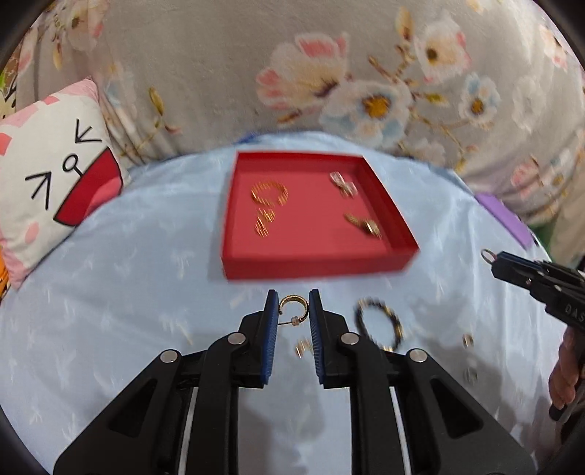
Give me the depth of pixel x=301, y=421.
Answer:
14.6 centimeters.
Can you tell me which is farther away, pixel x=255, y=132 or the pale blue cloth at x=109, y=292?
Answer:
Pixel x=255, y=132.
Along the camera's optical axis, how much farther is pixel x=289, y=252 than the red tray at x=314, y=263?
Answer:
5.4 centimeters.
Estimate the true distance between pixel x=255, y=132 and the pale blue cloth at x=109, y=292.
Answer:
42.3 centimeters.
